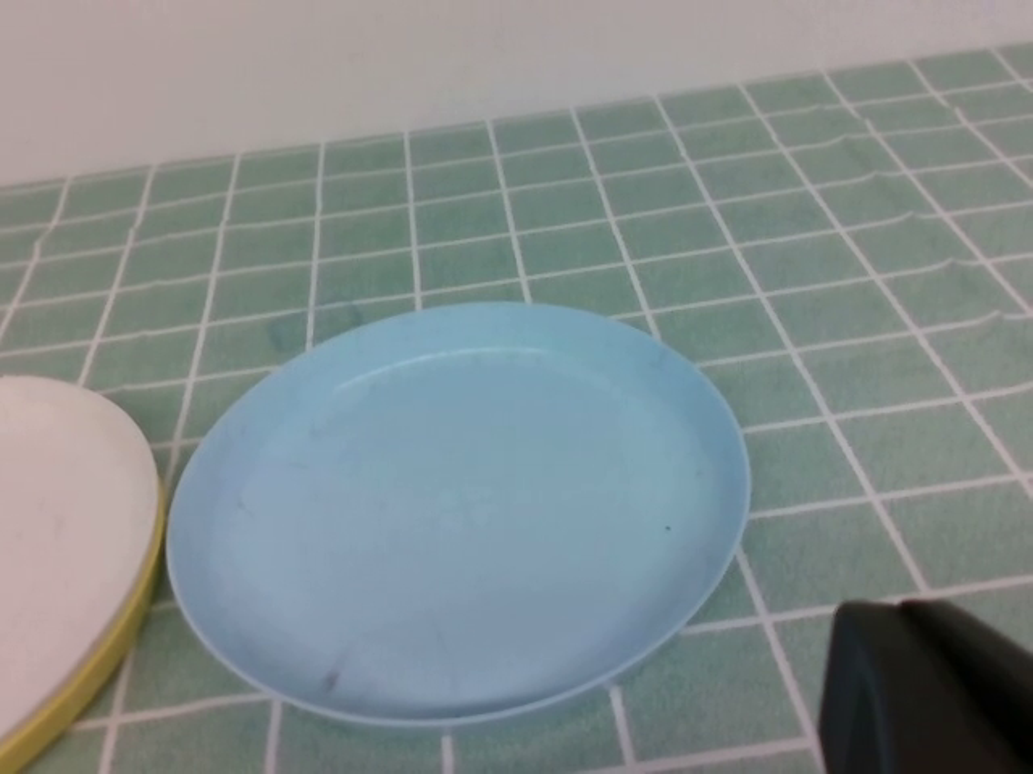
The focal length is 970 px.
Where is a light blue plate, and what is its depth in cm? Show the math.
Location: (460, 510)
Endpoints: (168, 562), (748, 466)
Span in pixels = sqrt((748 - 168)**2 + (562 - 466)**2) = 588 px
Physical span ~ 19.0 cm
Distance = focal length * physical span / span in pixels = 970 * 19.0 / 588 = 31.3 cm
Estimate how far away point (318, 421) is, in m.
0.37
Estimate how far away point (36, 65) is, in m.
0.49
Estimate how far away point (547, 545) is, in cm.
32.0
